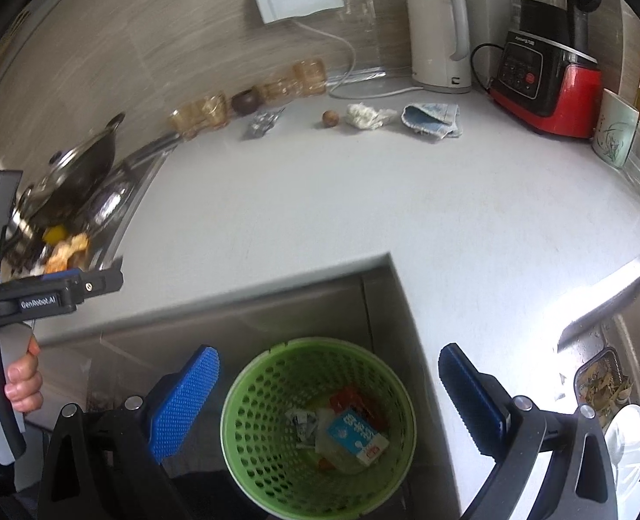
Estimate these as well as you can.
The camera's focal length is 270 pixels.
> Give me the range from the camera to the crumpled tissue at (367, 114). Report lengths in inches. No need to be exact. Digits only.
15
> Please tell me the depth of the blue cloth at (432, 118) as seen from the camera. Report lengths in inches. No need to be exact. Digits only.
13
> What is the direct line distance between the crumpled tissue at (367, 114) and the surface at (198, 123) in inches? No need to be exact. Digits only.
19
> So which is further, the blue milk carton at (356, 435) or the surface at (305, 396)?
surface at (305, 396)
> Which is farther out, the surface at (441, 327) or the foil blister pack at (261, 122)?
foil blister pack at (261, 122)
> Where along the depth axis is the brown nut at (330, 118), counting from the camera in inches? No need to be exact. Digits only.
16
